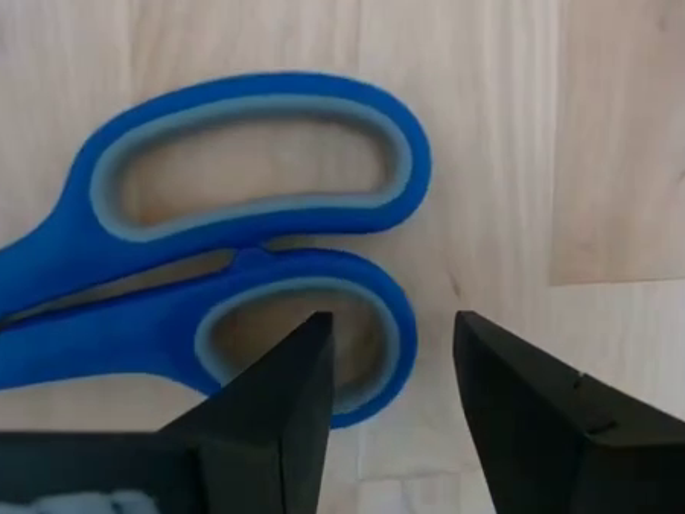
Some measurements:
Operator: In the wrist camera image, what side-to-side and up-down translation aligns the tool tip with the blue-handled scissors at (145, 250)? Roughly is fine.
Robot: 5cm to the left; 2cm up
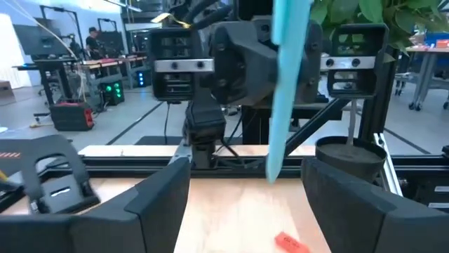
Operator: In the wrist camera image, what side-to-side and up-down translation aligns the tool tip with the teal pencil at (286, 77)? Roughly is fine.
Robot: 2cm to the right; 4cm up
